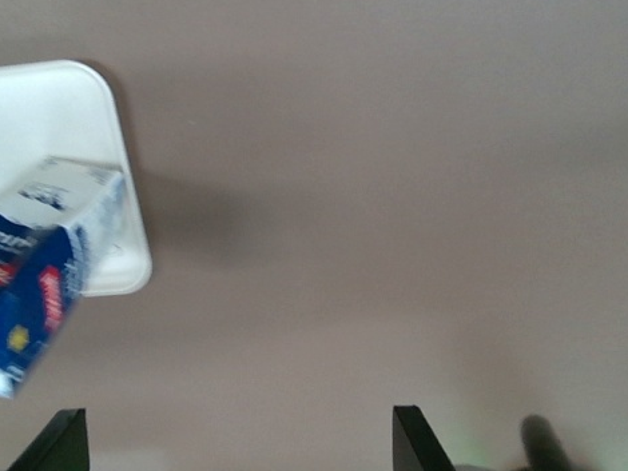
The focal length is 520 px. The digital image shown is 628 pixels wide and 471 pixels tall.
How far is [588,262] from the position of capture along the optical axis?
19.52 inches

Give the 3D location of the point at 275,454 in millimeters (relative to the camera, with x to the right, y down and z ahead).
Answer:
(-45, 255, 602)

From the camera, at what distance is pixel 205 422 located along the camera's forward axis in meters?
0.580

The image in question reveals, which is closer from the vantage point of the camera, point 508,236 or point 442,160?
point 442,160

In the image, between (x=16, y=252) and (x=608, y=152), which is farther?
(x=608, y=152)

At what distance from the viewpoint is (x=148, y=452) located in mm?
602

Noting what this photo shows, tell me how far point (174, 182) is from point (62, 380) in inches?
10.96

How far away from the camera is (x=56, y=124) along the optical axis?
424mm

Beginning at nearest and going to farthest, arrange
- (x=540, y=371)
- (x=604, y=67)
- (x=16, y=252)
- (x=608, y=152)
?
(x=16, y=252) → (x=604, y=67) → (x=608, y=152) → (x=540, y=371)

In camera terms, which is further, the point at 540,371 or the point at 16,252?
the point at 540,371

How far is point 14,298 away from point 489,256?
0.394m

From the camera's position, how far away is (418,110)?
0.431 m

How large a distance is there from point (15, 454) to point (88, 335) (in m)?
0.219

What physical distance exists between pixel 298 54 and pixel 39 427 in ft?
1.687

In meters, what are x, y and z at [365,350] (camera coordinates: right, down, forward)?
(0.052, 0.118, 0.538)

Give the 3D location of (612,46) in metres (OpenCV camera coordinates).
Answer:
(0.230, -0.147, 0.413)

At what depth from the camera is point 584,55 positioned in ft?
1.362

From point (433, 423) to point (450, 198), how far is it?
268mm

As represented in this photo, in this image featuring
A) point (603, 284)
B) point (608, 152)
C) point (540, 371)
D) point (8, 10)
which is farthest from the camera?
point (540, 371)

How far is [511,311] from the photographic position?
20.42 inches

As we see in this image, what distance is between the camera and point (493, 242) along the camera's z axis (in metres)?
0.485

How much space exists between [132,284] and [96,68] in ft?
0.662

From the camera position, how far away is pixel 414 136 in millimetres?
441
